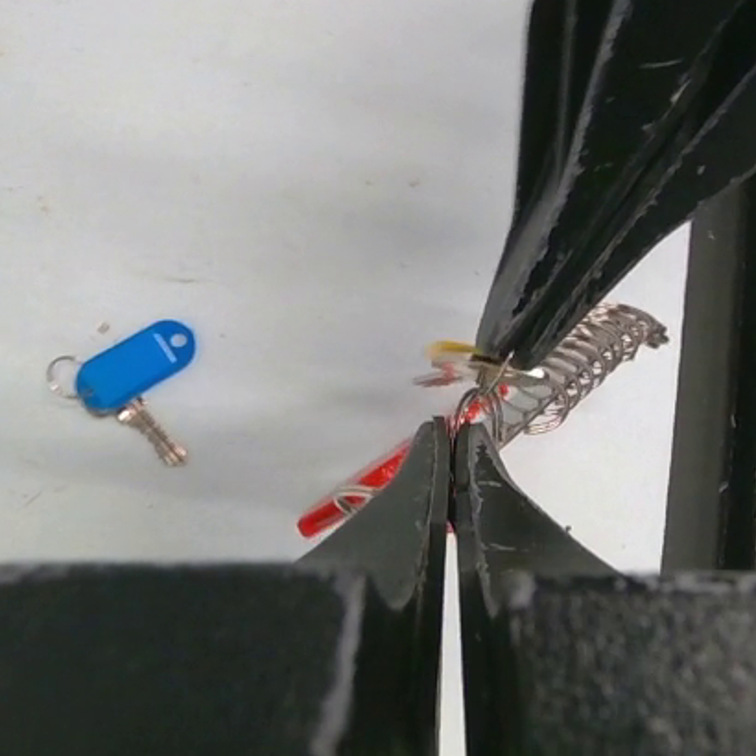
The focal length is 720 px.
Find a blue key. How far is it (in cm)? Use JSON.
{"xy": [161, 349], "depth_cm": 28.8}
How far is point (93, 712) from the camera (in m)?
0.031
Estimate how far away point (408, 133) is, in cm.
33.4
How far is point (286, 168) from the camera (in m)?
0.320
